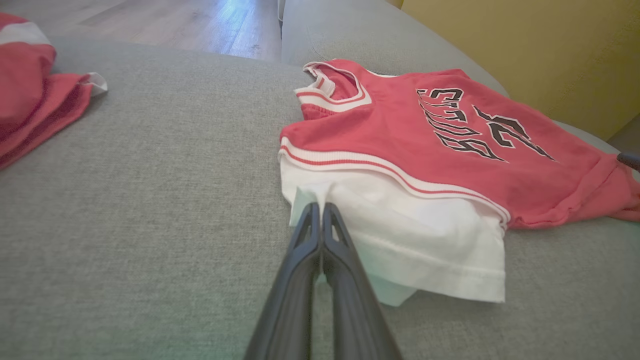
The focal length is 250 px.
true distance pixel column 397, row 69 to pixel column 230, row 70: 391 mm
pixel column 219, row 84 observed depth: 221 mm
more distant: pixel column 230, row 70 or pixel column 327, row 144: Pixel column 230, row 70
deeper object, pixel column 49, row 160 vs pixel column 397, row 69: Pixel column 397, row 69
